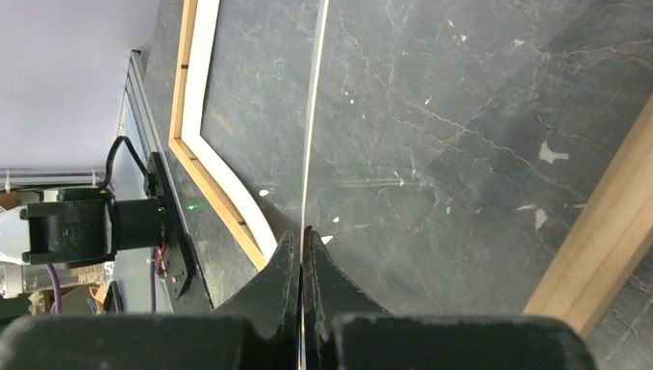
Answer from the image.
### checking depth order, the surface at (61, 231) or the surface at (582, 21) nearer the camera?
the surface at (582, 21)

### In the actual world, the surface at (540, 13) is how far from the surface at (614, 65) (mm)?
34 mm

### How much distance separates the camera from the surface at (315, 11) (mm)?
273 mm

